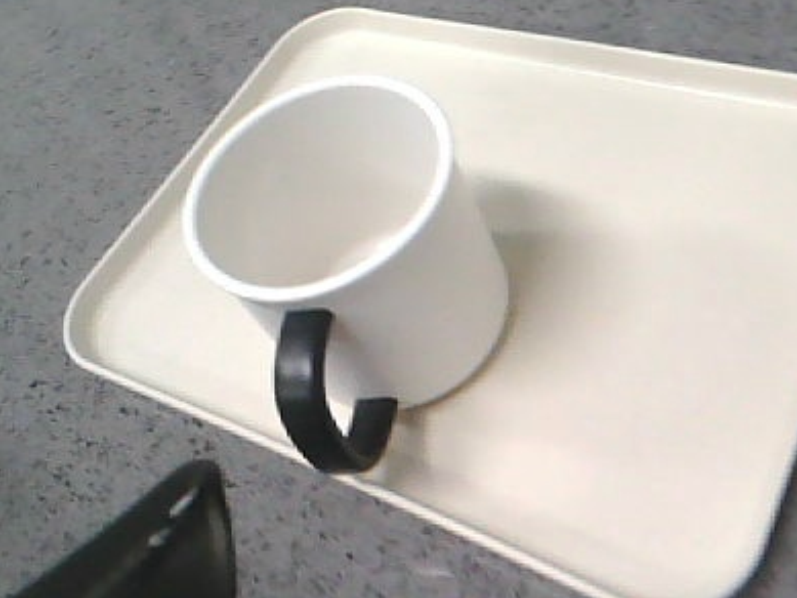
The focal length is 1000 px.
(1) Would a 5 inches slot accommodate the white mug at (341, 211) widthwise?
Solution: Yes.
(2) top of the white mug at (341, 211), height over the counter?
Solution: Roughly 3.6 inches.
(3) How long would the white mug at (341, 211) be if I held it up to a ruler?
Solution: Roughly 4.7 inches.
